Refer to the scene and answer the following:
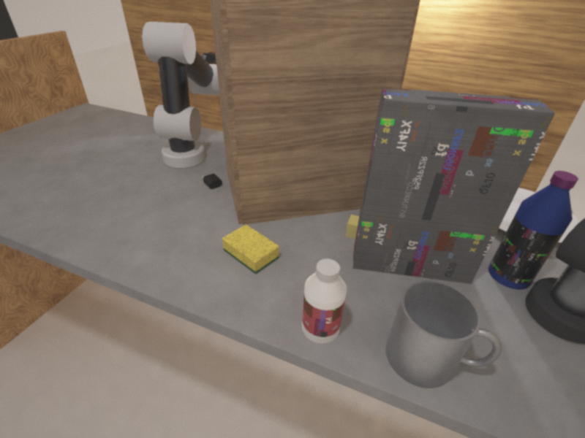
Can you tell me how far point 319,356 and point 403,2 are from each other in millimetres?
544

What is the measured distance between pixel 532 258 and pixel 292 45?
0.500 meters

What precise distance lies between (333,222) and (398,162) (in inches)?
10.38

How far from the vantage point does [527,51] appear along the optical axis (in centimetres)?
90.9

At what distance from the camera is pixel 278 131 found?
0.610m

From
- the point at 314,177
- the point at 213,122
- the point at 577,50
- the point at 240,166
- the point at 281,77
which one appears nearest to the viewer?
the point at 281,77

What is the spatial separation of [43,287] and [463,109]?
1475mm

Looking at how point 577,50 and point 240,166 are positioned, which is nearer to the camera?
point 240,166

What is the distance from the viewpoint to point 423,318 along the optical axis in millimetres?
501

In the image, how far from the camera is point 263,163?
0.639 m

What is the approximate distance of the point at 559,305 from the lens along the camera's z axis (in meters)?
0.517

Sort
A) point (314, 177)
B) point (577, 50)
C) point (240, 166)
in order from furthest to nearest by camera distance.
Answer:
1. point (577, 50)
2. point (314, 177)
3. point (240, 166)

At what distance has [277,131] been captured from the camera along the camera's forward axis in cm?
60.8

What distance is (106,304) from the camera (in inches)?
53.75

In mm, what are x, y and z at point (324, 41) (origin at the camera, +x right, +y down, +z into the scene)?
(49, -275, 540)

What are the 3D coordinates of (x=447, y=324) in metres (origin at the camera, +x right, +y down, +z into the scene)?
(0.213, 0.146, 0.480)

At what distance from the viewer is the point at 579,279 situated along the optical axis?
0.482 metres

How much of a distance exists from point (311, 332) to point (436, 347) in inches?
6.57

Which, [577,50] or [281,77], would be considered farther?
[577,50]

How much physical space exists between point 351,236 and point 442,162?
255 millimetres

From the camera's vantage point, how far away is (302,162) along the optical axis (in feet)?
2.161

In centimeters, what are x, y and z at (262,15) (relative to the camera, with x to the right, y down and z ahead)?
(-4.2, -29.1, 49.8)

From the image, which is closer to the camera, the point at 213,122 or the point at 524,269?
the point at 524,269
